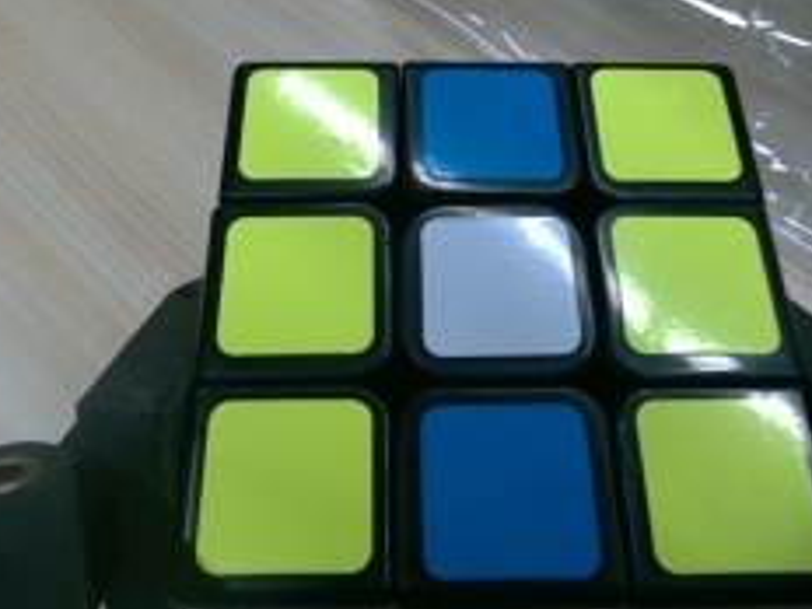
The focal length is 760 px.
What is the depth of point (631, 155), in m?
0.068
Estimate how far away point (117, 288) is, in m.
0.149
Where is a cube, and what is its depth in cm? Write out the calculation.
Position in the image: (502, 327)
Edge pixels: (197, 341), (792, 341)
Size in pixels = 792 - 197 = 595 px
Real size ~ 4.9 cm
Depth = focal length * real size / size in pixels = 760 * 4.9 / 595 = 6.3 cm
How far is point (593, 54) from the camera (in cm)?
17.4
